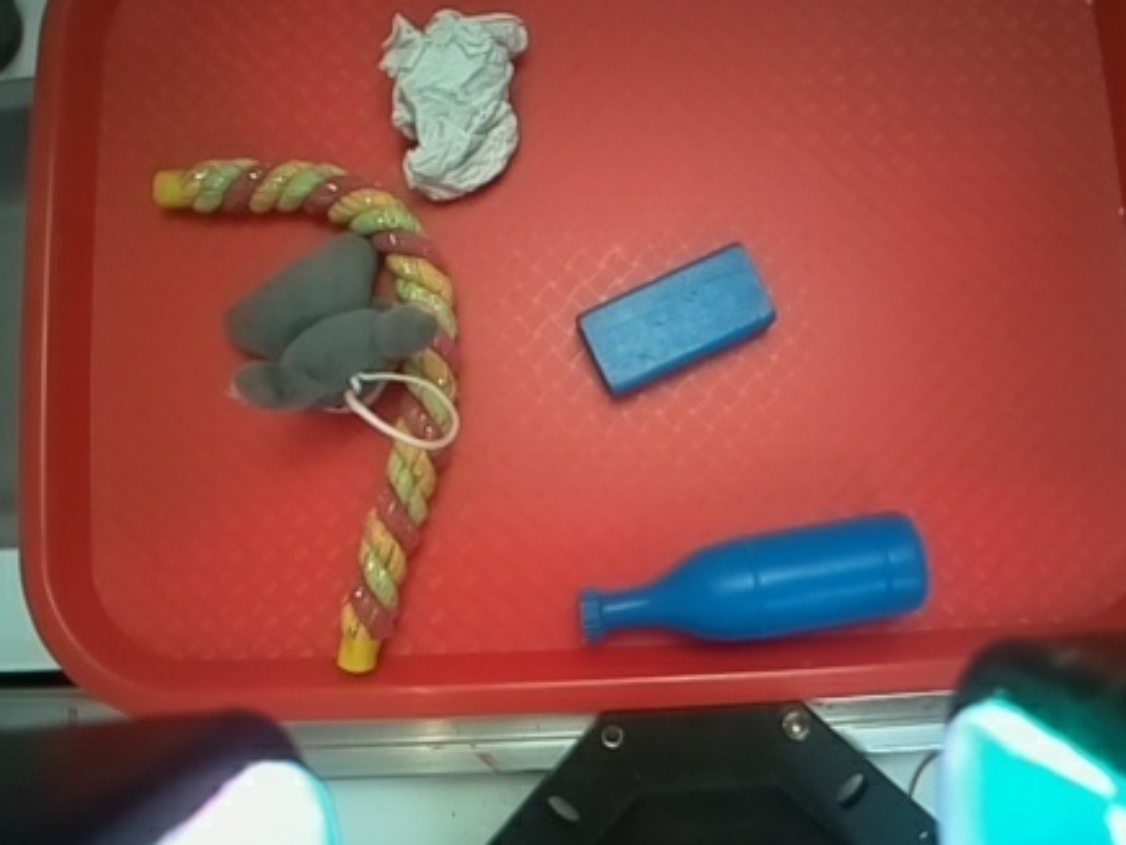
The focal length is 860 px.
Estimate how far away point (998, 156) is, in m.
0.301
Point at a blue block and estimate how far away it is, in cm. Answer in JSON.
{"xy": [706, 306], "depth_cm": 28.1}
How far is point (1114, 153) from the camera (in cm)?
30.3
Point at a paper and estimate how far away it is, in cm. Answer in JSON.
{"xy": [448, 68], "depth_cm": 28.5}
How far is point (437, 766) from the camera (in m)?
0.281
